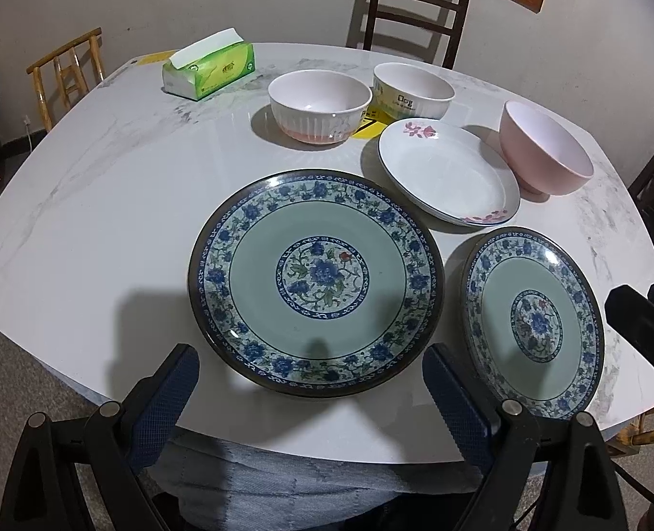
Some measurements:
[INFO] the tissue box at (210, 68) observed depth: 34.5 cm
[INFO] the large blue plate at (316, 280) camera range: 23.0 cm
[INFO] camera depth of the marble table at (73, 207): 25.6 cm
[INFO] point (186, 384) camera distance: 8.9 cm
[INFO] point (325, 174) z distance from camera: 26.6 cm
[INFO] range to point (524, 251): 25.5 cm
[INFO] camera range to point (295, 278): 22.9 cm
